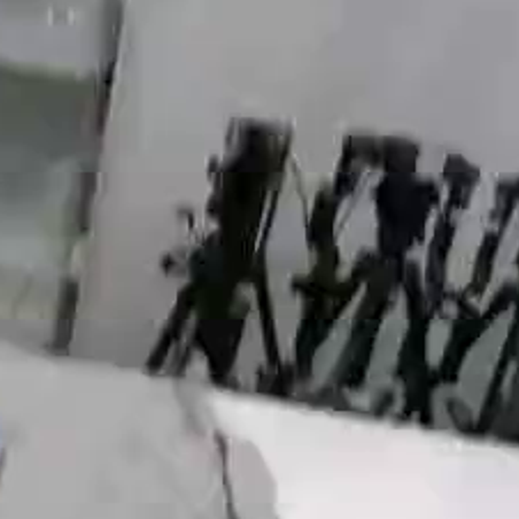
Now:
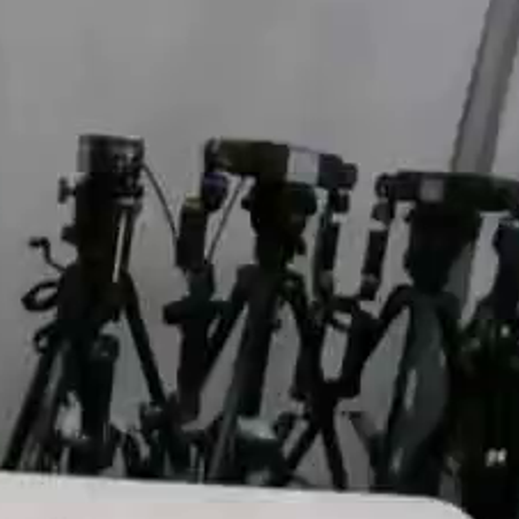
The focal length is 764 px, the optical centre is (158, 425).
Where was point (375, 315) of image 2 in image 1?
[482, 308]
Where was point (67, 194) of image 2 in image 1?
[215, 170]
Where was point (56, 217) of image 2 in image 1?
[203, 189]
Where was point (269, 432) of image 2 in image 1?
[370, 406]
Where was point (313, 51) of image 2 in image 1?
[449, 57]
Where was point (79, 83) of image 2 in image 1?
[227, 72]
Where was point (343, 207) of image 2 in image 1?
[463, 205]
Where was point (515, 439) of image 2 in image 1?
out of view
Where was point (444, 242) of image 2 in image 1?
out of view
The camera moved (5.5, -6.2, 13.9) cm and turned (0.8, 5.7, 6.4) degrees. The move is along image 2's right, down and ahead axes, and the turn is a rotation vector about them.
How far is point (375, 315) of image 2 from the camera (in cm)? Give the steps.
Match in image 1: (482, 308)
Lens distortion: small
Corrected for the turn = (482, 308) rotated by (-0.8, -5.7, -6.4) degrees = (382, 293)
Disparity in y = 293 - 315 = -22 px
Pixels from centre = 293 - 425 = -132 px
Depth = (focal length * move down - pixels from centre * move ahead) / disparity = (764 * (-6.2) - (-132) * 13.9) / (-22) = (-4736.8 - (-1834.8)) / (-22) = -2902 / (-22) = 131.9 cm
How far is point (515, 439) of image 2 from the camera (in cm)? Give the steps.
Match in image 1: out of view, so can't triangulate
Depth: about 125.0 cm
